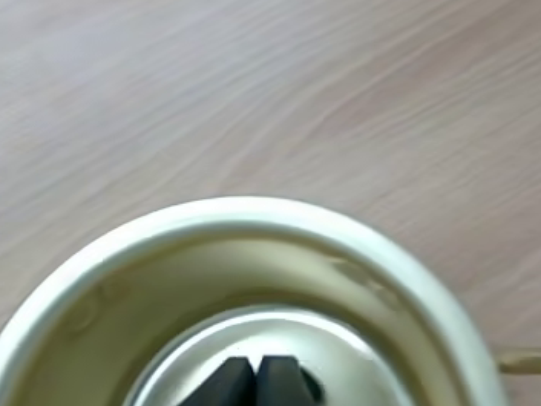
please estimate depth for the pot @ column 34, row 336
17.7 cm
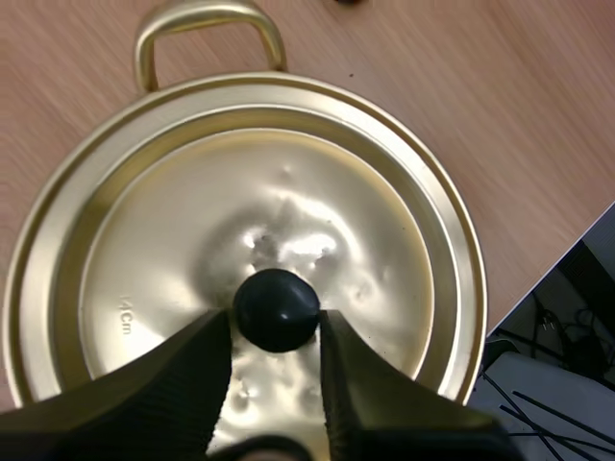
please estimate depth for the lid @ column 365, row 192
14.6 cm
